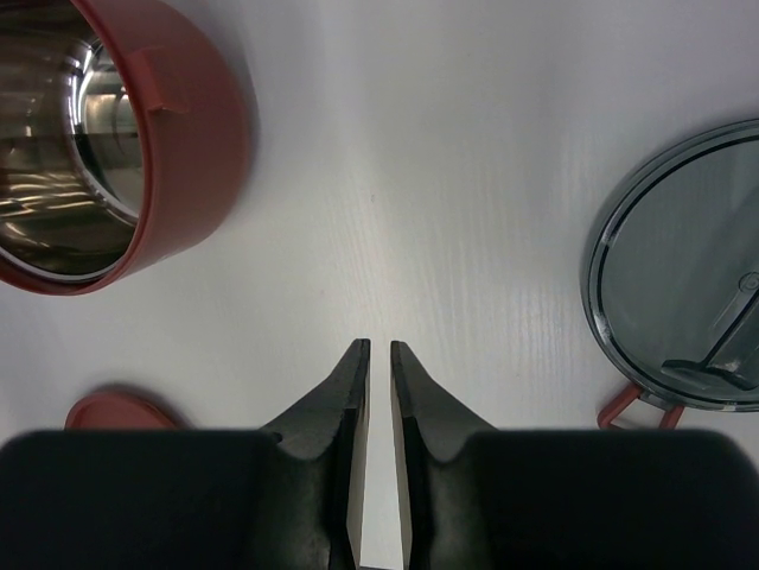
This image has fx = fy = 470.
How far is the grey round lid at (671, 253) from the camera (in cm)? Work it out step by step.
Real size ≈ 12.8 cm
Opposite edges: (671, 150), (671, 400)
Size in pixels = 400 - 150 = 250 px
Distance = focal length * real size / size in pixels = 470 * 12.8 / 250 = 24.1 cm
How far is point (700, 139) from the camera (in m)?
0.207
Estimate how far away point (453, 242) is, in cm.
25.9
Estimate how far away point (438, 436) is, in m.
0.075
